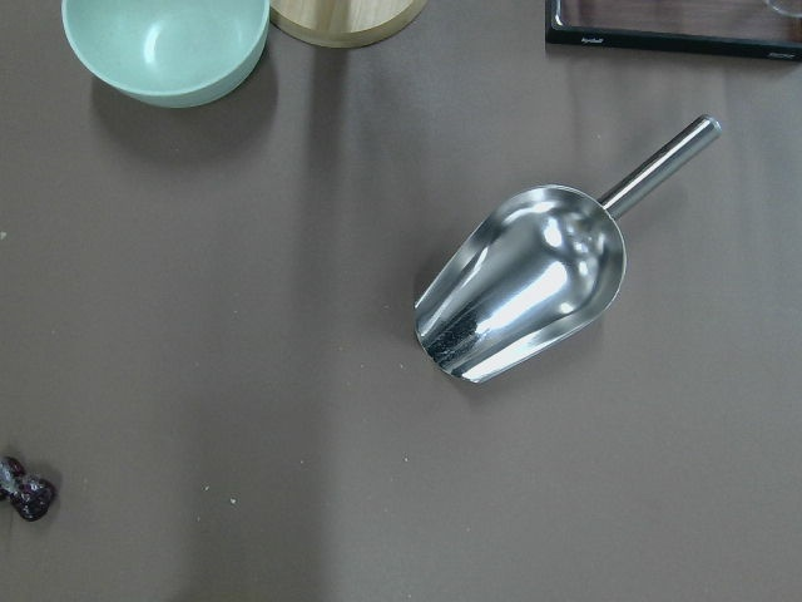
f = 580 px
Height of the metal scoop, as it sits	57 millimetres
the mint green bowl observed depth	424 millimetres
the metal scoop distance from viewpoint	393 millimetres
